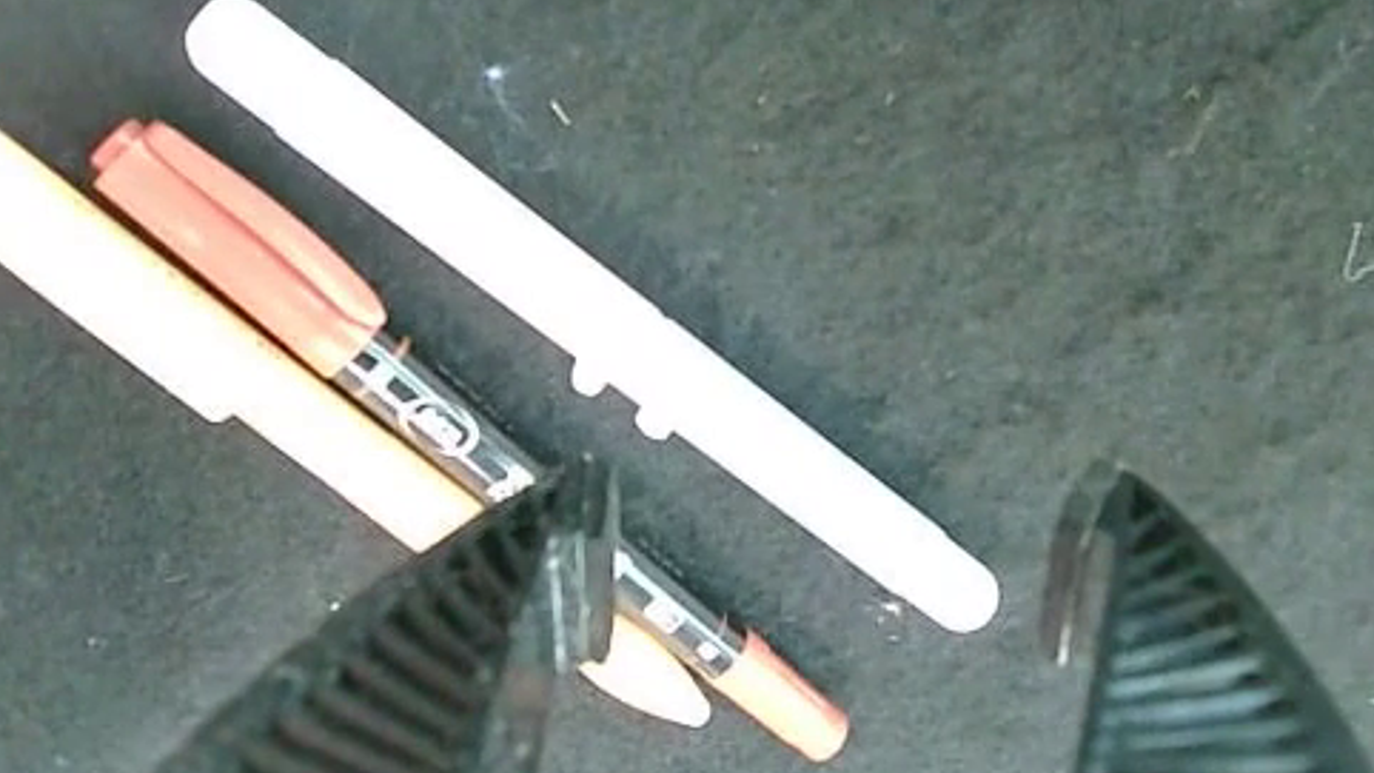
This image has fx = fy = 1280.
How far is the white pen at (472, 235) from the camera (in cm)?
19.6
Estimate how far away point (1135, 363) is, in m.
0.205
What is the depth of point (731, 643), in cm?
20.8
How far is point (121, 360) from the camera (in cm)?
18.1
